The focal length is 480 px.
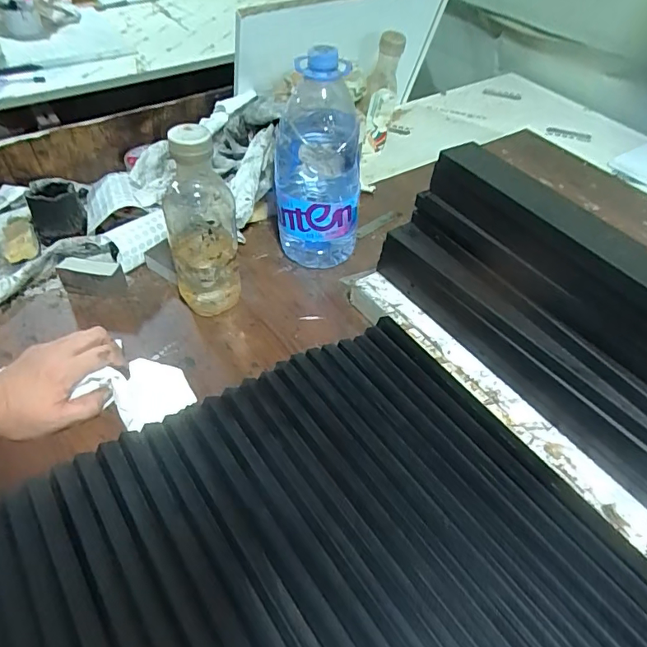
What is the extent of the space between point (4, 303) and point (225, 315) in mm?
258

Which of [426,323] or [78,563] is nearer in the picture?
[78,563]

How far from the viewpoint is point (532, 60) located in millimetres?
964

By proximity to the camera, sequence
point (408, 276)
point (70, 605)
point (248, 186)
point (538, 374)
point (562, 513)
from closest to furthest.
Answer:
point (70, 605) < point (562, 513) < point (538, 374) < point (408, 276) < point (248, 186)

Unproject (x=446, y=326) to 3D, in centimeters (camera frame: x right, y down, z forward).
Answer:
(12.9, 0.3, 50.7)

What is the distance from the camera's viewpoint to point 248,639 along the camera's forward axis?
0.326 m

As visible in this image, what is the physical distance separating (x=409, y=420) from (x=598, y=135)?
74.4 centimetres

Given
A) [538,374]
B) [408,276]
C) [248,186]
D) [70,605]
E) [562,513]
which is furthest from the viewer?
[248,186]

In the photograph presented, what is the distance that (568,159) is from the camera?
2.612 feet

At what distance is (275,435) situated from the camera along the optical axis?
0.429 m

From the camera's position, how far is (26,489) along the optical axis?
0.378 metres

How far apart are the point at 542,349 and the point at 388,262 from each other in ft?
0.659

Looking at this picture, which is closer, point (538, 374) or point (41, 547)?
point (41, 547)

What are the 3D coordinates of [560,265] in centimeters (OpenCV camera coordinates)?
(18.7, -4.6, 38.2)

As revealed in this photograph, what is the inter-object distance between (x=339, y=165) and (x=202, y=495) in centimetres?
36.5

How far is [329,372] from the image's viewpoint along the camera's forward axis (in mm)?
474

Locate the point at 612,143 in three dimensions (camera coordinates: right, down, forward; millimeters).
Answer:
(511, -319, 858)

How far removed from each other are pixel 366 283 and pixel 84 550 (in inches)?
14.61

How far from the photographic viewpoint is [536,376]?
434 mm

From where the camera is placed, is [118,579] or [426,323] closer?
[118,579]

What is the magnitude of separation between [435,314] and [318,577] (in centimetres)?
28.0

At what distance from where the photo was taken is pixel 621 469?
1.335ft

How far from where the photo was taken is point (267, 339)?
22.10 inches
